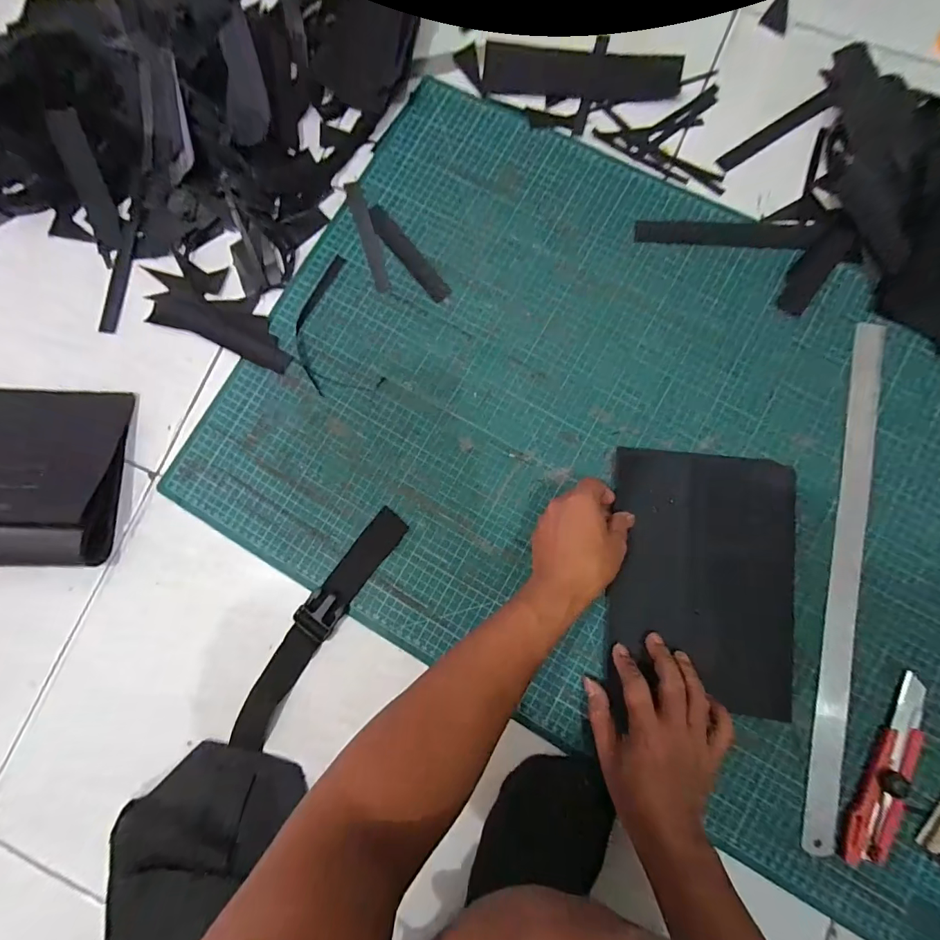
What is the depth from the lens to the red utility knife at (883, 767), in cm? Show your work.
Opposite edges: (921, 682), (852, 867)
True size across the view ≈ 18.3 cm
Size in pixels = √((921 − 852)² + (867 − 682)²) = 197 px
Focal length ≈ 430 px
Depth = focal length × true size ÷ size in pixels = 430 × 18.3 ÷ 197 = 39.9 cm
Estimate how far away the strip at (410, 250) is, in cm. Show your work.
Opposite edges: (369, 208), (445, 299)
True size across the view ≈ 13.9 cm
Size in pixels = √((445 − 369)² + (299 − 208)²) = 119 px
Depth = focal length × true size ÷ size in pixels = 430 × 13.9 ÷ 119 = 50.2 cm
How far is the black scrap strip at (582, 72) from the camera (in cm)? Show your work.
Opposite edges: (483, 67), (681, 82)
True size across the view ≈ 24.4 cm
Size in pixels = √((681 − 483)² + (82 − 67)²) = 199 px
Depth = focal length × true size ÷ size in pixels = 430 × 24.4 ÷ 199 = 52.7 cm
